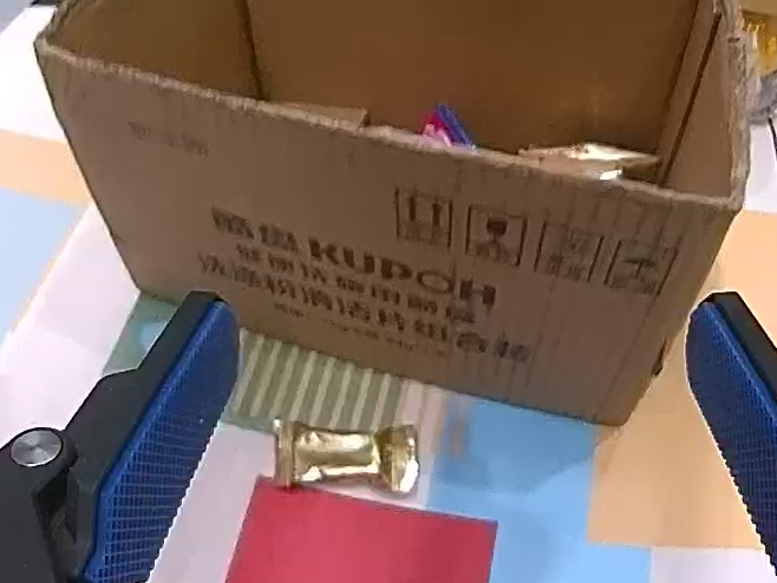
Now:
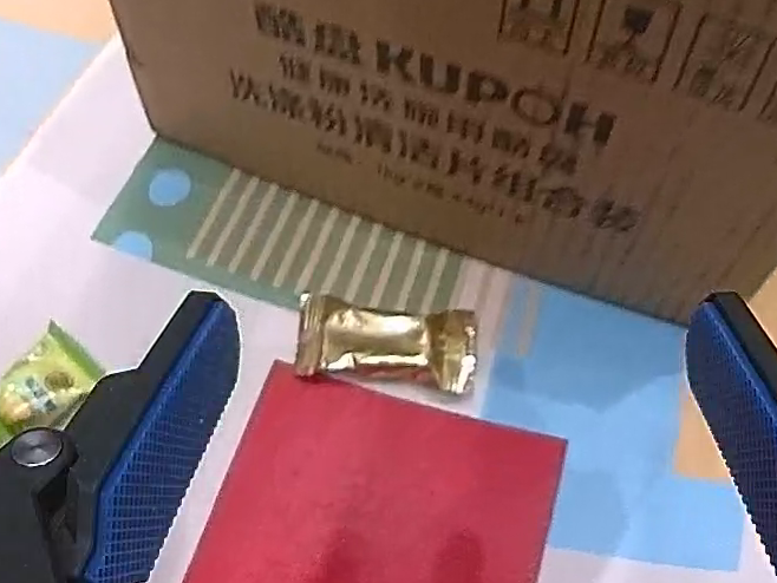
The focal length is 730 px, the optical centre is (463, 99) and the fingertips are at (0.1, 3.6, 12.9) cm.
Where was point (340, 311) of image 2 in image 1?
[306, 434]
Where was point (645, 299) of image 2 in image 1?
[553, 404]
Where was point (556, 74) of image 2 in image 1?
[445, 261]
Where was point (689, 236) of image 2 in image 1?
[573, 362]
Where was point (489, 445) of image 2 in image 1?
[434, 530]
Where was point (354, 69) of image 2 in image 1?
[294, 255]
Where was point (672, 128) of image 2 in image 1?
[540, 294]
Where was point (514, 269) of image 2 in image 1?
[445, 387]
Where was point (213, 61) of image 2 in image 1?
[183, 246]
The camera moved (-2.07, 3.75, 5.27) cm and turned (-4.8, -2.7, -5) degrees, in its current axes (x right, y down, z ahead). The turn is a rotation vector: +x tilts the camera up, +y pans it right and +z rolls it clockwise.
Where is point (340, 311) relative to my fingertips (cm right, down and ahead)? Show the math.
In image 1: (306, 434)
Lens distortion: too large to triangulate
Depth ≈ 22.4 cm
Right of the camera ≈ -3.9 cm
Down from the camera ≈ 6.8 cm
From the fingertips = (right, down, depth) - fingertips = (-3.9, 6.8, 22.4) - (0.1, 3.6, 12.9) = (-4.0, 3.2, 9.5) cm
Would closing now pinch that exact spot? no
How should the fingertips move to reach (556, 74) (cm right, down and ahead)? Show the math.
In image 1: (445, 261)
Lens distortion: small
Corrected for the turn = (445, 261) rotated by (4.8, 2.7, 5) degrees = (468, 197)
Parallax in y = 197 - 74 = 123 px
Pixels from centre = 197 - 99 = 98 px
Depth = (focal length × move down - pixels from centre × move ahead) / parallax = (730 × 3.75 - 98 × 5.27) / 123 = (2737.5 - 516.46) / 123 = 2221.04 / 123 = 18.1 cm
Right of the camera = (x - centre x) × depth / focal length = (556 - 463) × 18.1 / 730 = 2.3 cm
Down from the camera = (y - centre y) × depth / focal length = (74 - 99) × 18.1 / 730 = -0.6 cm
From the fingertips = (right, down, depth) - fingertips = (2.3, -0.6, 18.1) - (0.1, 3.6, 12.9) = (2.2, -4.2, 5.2) cm
Would closing now pinch that exact spot? no
